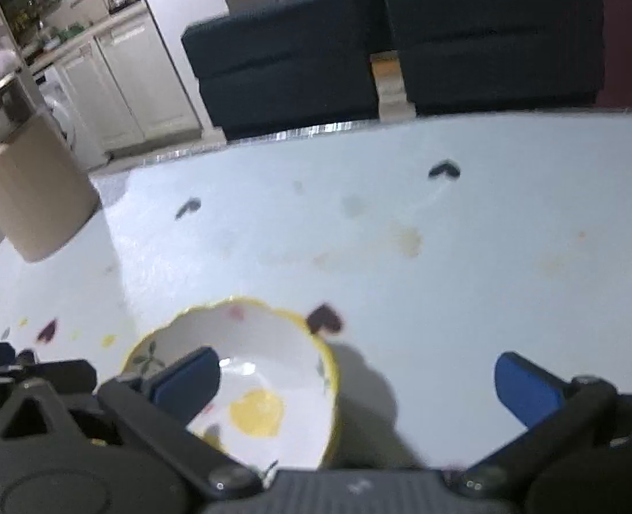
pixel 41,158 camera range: 42.8 centimetres
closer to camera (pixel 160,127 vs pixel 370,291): pixel 370,291
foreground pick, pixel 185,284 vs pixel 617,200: pixel 617,200
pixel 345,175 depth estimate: 39.4 centimetres
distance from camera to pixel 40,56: 235.9 centimetres
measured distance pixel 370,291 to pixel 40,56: 324.5 centimetres
